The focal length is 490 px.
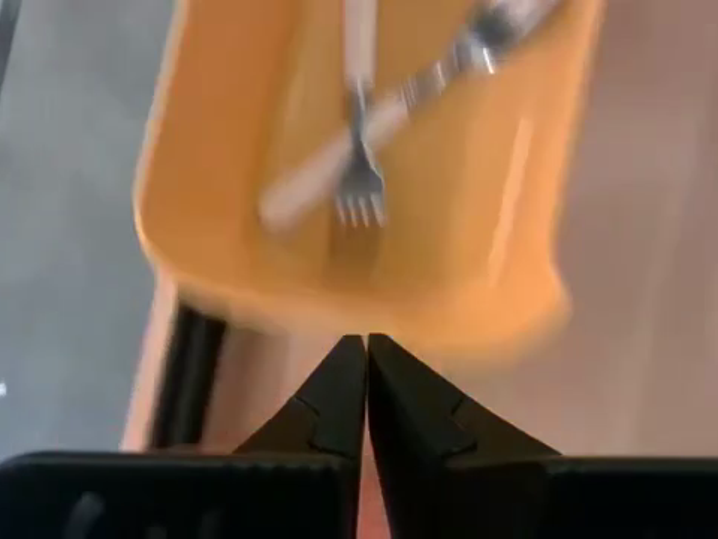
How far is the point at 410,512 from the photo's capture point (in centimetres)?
7.2

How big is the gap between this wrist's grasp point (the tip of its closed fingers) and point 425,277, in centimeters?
11.5

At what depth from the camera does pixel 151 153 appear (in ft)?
0.546

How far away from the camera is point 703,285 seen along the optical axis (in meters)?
0.204

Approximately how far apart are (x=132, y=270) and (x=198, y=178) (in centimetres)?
84.3

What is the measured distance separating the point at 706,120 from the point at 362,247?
0.151m

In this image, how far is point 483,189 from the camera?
221 mm

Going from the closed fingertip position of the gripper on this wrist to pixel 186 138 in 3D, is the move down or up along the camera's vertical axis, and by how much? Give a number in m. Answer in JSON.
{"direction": "up", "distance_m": 0.070}

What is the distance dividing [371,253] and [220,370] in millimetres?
98

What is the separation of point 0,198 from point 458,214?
1136mm

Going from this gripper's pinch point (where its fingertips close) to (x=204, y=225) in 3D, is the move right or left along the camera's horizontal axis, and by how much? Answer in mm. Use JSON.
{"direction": "left", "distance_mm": 65}

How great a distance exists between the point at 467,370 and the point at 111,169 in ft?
3.127

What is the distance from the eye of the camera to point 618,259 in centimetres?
21.1

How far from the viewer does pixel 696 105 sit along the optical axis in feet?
0.684

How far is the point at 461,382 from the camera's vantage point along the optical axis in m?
0.221

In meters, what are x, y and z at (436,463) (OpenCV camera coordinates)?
(0.009, 0.024, 0.061)

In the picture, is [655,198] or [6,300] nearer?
[655,198]

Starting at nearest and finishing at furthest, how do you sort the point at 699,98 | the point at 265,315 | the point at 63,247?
the point at 265,315 < the point at 699,98 < the point at 63,247

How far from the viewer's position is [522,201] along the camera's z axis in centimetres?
21.6

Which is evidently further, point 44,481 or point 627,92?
point 627,92

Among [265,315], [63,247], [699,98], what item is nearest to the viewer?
[265,315]

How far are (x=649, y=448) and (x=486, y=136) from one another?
14.7 cm

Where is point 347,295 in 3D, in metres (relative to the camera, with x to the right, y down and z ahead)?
(-0.005, 0.012, 0.218)

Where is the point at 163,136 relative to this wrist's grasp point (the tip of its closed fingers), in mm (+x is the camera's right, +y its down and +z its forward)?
(-73, -68, 60)

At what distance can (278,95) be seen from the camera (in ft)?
0.771

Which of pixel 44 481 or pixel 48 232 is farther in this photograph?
pixel 48 232

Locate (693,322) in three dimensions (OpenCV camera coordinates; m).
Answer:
(0.135, 0.022, 0.204)
